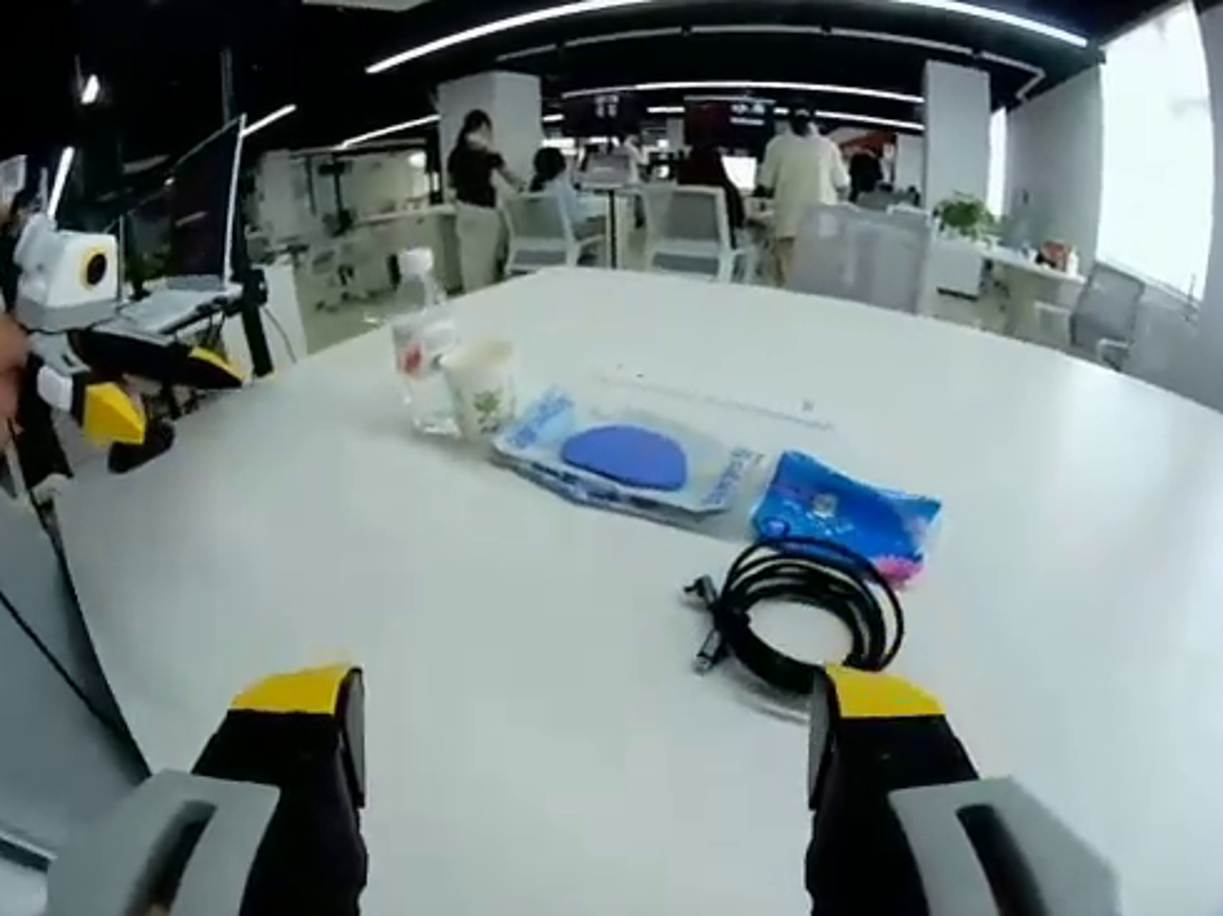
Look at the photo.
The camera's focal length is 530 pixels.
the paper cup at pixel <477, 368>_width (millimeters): 55
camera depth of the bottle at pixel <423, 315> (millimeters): 455
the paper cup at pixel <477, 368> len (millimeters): 95
